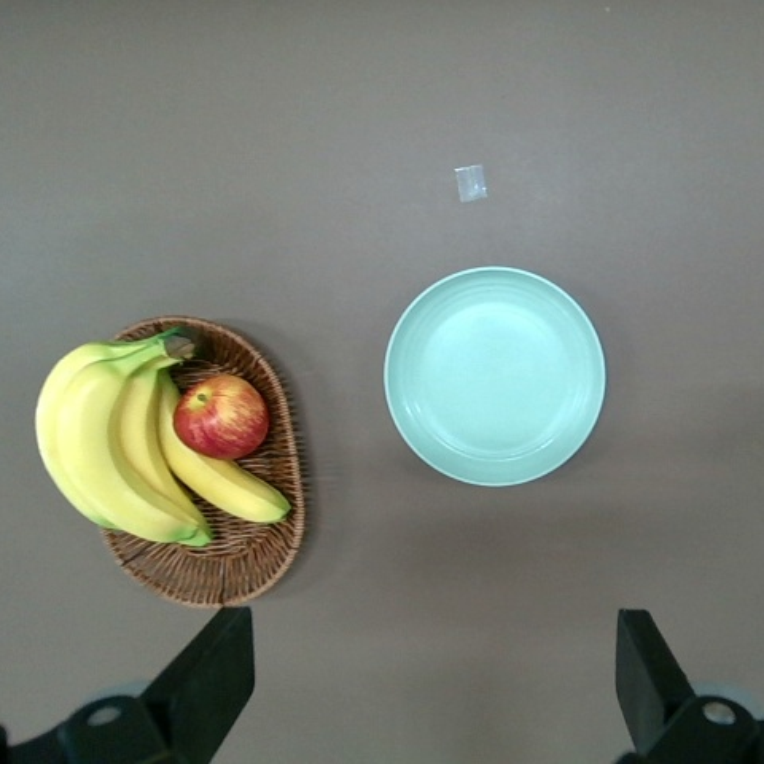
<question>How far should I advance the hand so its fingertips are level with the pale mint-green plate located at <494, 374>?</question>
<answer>41.1 cm.</answer>
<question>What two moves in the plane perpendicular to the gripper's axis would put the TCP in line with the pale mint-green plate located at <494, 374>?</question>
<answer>Right: 2.6 cm / up: 3.9 cm.</answer>
